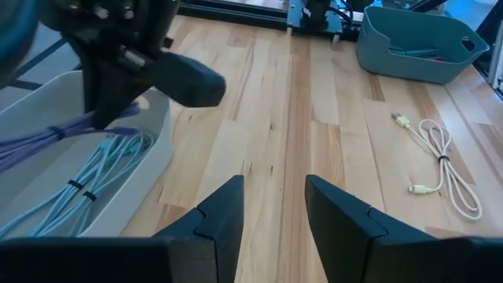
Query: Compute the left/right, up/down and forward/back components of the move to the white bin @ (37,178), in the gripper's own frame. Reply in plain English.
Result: Move the gripper 25.6 cm to the left, 7.9 cm down and 15.9 cm forward.
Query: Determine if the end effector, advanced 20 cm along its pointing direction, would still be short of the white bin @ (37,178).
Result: No
